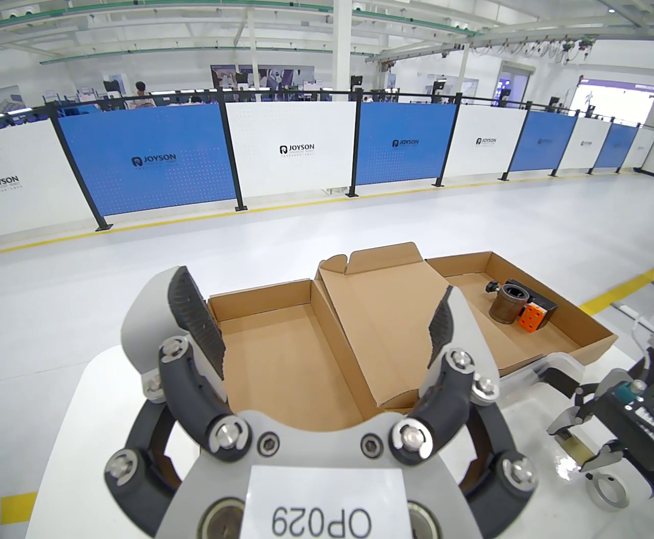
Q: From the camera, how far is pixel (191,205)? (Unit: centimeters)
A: about 271.4 cm
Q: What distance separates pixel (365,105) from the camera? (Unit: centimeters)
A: about 264.6 cm
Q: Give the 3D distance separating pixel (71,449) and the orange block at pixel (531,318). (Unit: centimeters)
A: about 81.3 cm
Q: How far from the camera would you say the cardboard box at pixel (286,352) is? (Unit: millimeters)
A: about 445 mm
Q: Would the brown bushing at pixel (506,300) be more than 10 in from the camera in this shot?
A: yes
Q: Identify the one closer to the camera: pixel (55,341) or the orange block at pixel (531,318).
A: the orange block at pixel (531,318)
